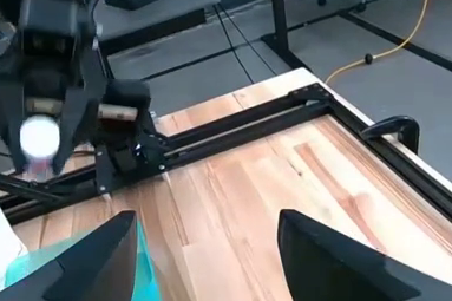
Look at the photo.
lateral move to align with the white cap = 4 inches to the left
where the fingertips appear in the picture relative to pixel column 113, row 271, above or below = above
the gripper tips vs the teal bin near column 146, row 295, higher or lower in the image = higher
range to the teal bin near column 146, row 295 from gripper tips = 14 inches
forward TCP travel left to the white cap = 7 inches
